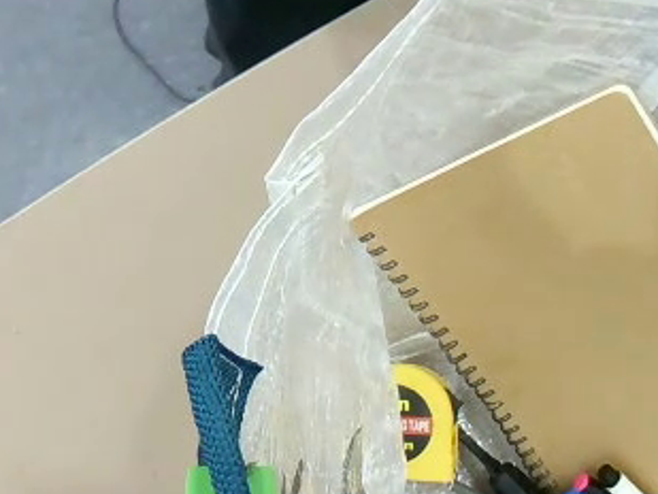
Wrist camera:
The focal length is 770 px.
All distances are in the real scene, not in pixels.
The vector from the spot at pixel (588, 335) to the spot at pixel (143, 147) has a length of 0.267 meters.
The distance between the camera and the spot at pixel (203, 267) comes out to 0.414 meters.
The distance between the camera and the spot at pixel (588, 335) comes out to 0.280 meters.
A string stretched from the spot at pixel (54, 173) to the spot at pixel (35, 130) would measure 0.109 meters.
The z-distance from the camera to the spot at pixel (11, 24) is 1.533 meters.
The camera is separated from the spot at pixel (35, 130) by 1.451 meters.
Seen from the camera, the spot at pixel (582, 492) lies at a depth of 0.296 meters.
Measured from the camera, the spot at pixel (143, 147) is 0.428 meters away.
